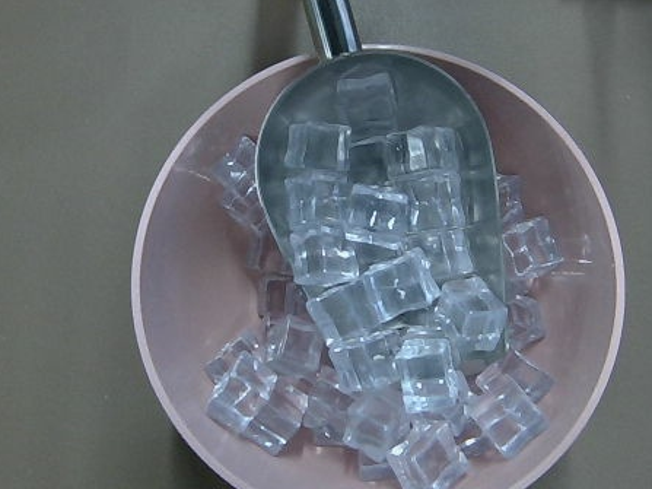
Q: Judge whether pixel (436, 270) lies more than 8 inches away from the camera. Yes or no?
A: yes
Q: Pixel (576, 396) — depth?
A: about 10.7 inches
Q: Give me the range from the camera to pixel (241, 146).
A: about 12.4 inches
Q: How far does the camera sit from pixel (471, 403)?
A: about 11.3 inches
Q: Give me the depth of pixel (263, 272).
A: about 13.7 inches
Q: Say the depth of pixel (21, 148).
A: about 15.3 inches
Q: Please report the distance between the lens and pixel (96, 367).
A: about 14.4 inches
